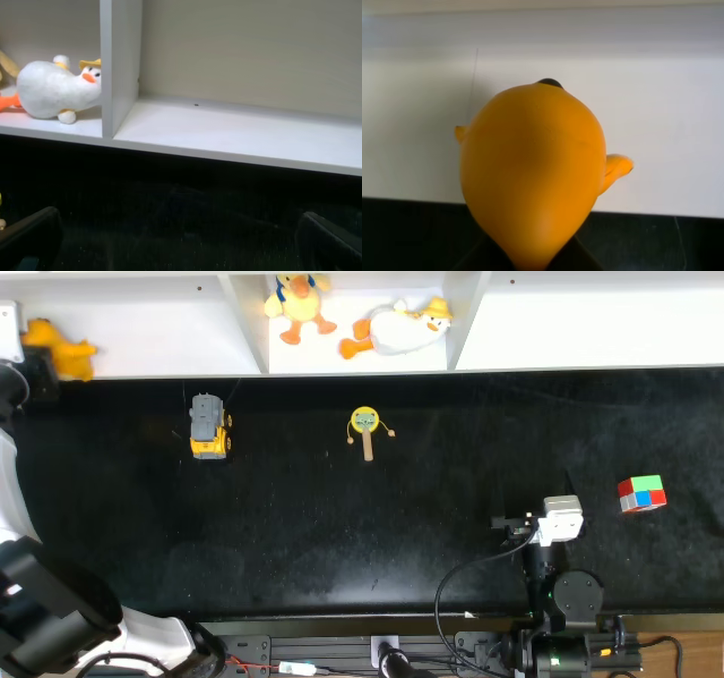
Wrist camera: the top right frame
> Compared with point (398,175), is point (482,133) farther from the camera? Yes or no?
No.
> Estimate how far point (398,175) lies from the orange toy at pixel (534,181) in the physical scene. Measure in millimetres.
175 millimeters.
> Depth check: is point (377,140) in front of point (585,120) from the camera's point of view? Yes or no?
No.
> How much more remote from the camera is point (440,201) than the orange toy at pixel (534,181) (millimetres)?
119 millimeters.
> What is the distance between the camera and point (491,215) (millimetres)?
69 millimeters.
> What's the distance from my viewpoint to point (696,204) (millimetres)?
192 millimeters.
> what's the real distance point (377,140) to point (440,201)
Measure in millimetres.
85 millimeters.
